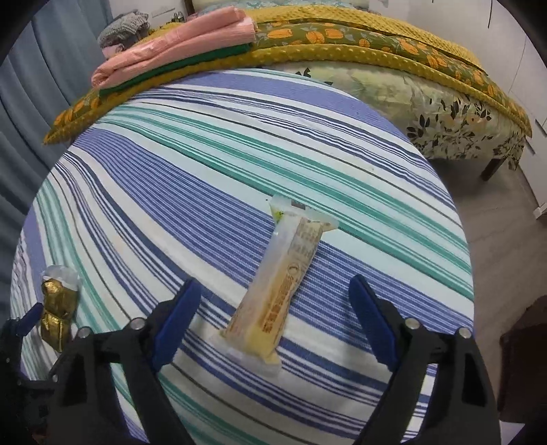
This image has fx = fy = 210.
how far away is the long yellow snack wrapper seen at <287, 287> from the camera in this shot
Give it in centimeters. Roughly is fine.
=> Depth: 10 cm.
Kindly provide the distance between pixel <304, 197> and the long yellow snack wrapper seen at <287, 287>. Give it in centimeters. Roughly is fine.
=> 8 cm or so.
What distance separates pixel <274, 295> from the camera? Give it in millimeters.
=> Close to 99 mm.
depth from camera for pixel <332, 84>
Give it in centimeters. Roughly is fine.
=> Looks like 33 cm.
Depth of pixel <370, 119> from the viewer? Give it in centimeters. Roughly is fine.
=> Roughly 20 cm from the viewpoint.
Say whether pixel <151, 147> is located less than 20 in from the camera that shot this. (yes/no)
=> yes
